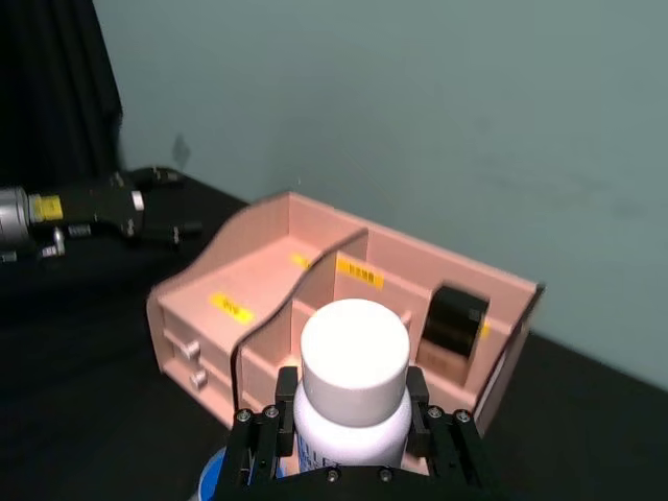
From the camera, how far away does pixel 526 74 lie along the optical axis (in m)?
0.414

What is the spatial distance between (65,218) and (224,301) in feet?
0.550

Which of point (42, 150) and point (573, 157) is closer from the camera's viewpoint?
point (573, 157)

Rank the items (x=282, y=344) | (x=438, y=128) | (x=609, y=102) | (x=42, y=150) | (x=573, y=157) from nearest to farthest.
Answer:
(x=282, y=344) < (x=609, y=102) < (x=573, y=157) < (x=438, y=128) < (x=42, y=150)

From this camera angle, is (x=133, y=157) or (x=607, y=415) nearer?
(x=607, y=415)

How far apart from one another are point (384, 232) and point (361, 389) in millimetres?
292

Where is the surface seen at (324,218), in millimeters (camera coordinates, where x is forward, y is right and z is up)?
(439, -8, 34)

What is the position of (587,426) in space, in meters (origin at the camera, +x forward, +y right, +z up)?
(0.375, 0.236, -0.162)

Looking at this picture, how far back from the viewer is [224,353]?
1.056 ft

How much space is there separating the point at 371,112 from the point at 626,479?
467mm

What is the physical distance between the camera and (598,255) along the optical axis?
0.432 metres

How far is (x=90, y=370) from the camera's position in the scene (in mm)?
395

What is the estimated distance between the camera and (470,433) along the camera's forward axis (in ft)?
0.426

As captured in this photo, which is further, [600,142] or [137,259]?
[137,259]

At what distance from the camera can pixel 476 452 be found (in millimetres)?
122

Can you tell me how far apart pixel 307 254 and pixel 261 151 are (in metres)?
0.321

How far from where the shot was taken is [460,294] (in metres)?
0.291

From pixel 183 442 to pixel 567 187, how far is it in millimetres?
442

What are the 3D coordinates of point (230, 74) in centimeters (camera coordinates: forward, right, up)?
(68.5, -16.9, 29.5)

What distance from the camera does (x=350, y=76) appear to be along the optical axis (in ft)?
1.786

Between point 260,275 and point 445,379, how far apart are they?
202mm

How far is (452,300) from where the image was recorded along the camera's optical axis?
0.286 meters

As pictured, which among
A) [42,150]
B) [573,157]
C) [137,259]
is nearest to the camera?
[573,157]
